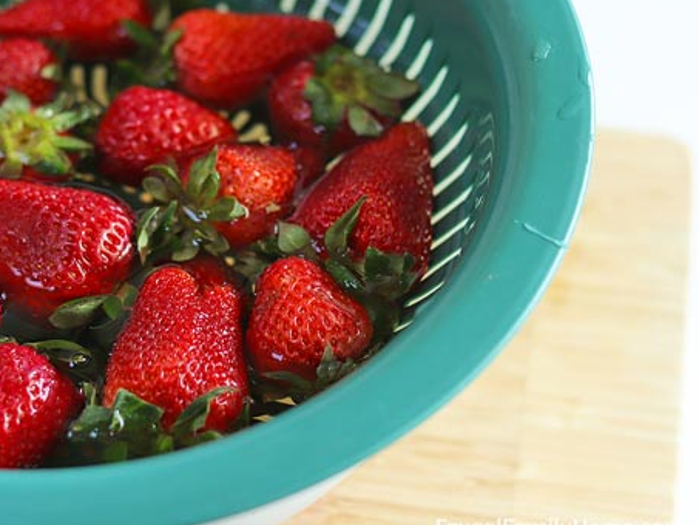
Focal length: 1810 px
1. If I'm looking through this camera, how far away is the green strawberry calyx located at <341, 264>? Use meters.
0.428m
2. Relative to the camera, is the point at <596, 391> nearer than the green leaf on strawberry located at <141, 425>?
No
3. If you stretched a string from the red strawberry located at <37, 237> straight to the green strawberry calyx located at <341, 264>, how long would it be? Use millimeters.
72mm
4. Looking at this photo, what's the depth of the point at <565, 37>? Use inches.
15.9in
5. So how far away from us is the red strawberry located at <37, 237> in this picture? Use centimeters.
42.3cm
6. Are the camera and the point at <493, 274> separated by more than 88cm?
No
